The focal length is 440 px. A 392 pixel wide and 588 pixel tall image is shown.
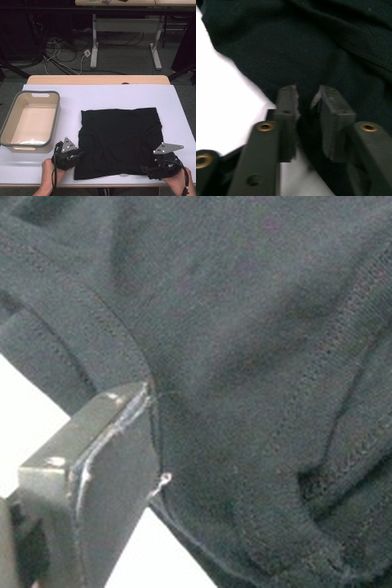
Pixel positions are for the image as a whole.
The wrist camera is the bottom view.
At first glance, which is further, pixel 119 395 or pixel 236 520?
pixel 236 520

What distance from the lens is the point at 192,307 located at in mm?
162

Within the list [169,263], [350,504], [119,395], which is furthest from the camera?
[169,263]

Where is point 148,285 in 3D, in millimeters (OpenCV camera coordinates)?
(-17, -40, 169)

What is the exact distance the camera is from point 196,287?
6.50 inches

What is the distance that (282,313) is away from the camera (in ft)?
0.499

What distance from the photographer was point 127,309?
0.542 ft

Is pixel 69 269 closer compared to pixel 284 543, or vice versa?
pixel 284 543

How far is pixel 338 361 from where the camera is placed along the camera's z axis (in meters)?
0.140

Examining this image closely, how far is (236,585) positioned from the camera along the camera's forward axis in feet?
0.362

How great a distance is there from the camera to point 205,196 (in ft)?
0.594

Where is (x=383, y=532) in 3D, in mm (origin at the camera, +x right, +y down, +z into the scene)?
(54, 41, 120)

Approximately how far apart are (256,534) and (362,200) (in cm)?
13.0

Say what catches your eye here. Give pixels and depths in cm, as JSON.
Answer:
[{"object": "garment", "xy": [254, 240], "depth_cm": 16.7}]

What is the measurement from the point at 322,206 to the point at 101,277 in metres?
0.090

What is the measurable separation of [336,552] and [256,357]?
0.067m

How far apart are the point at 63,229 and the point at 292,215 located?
0.307 ft

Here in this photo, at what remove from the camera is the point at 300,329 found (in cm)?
14.8
